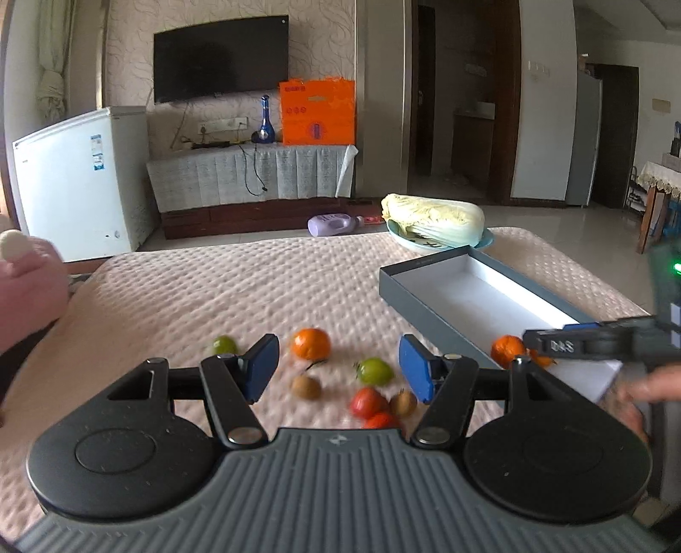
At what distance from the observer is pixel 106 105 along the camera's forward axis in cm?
161.6

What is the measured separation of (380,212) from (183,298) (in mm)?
1812

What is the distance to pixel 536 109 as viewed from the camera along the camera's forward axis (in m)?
2.16

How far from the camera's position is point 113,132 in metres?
1.25

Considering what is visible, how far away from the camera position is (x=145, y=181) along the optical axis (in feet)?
5.65

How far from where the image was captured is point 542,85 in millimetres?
2043

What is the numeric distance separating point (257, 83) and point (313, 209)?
93.4 centimetres

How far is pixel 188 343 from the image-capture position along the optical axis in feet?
1.10

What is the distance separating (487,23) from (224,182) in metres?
3.63

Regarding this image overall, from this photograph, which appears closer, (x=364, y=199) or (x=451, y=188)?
(x=364, y=199)

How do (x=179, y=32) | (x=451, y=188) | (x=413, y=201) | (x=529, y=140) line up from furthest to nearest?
(x=451, y=188) > (x=529, y=140) > (x=179, y=32) > (x=413, y=201)

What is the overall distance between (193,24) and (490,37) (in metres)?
3.31

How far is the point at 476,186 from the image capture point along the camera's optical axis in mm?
3101

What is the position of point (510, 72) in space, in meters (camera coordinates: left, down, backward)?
(-1.460, -1.664, -2.043)

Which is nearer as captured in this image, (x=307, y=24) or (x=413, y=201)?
(x=413, y=201)

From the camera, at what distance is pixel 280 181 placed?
1757mm

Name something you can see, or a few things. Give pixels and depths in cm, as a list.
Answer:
- brown fruit (305, 387): 26.8 cm
- larger green fruit (375, 371): 28.3 cm
- small green fruit (224, 345): 31.0 cm

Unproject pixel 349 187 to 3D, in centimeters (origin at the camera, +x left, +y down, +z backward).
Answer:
(-5.8, -46.6, -182.6)
